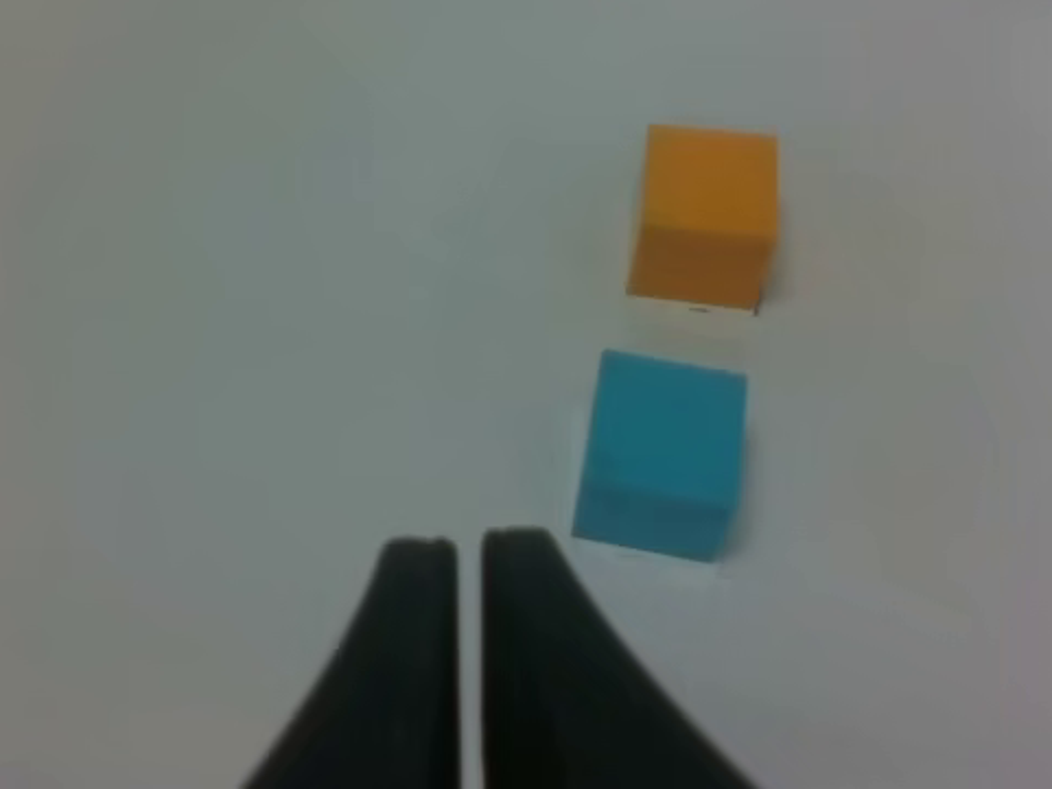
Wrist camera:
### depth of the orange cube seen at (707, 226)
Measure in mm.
393 mm

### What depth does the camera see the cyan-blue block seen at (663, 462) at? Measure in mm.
350 mm

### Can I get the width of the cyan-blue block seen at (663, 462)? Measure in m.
0.040 m

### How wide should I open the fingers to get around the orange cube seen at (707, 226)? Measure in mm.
40 mm

